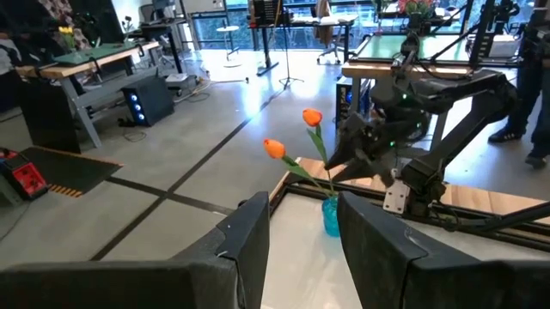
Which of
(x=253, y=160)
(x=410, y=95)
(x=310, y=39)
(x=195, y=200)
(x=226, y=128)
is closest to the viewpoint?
(x=410, y=95)

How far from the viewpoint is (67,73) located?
2637mm

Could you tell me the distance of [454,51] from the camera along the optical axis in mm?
1849

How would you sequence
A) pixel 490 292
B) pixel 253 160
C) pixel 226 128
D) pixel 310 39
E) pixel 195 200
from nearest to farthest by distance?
1. pixel 490 292
2. pixel 195 200
3. pixel 253 160
4. pixel 226 128
5. pixel 310 39

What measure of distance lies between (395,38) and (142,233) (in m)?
2.555

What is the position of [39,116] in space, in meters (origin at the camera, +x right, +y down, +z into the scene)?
(-2.618, -0.451, 3.023)

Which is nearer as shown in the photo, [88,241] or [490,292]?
[490,292]

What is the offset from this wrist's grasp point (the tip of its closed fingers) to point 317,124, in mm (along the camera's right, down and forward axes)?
(73, -87, 476)

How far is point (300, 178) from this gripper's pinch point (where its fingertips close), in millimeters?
772

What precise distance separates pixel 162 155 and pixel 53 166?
1.132 meters

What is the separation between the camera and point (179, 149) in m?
2.866

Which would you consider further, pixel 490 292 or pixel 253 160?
pixel 253 160

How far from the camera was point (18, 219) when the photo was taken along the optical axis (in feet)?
7.070

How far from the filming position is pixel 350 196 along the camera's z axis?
99 mm

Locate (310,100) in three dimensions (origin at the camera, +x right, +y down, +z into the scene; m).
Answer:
(0.425, -0.735, 3.622)

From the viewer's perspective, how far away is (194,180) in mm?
2391

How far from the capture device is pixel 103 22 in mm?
3415

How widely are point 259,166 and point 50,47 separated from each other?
2580 mm

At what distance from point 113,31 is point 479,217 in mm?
4138

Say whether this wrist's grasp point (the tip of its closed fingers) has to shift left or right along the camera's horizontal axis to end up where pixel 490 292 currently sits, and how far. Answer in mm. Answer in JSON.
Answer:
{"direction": "right", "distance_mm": 20}

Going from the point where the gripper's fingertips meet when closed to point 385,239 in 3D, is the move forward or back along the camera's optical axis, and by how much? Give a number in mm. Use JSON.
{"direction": "back", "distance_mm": 42}

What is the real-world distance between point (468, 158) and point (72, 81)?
382.6 centimetres

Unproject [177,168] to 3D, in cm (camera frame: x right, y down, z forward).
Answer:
(-93.0, 10.5, 257.1)

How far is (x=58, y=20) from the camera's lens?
2.970 metres

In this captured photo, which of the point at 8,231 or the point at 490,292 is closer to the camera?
the point at 490,292

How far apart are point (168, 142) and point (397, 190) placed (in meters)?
2.743

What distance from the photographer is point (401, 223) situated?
78mm
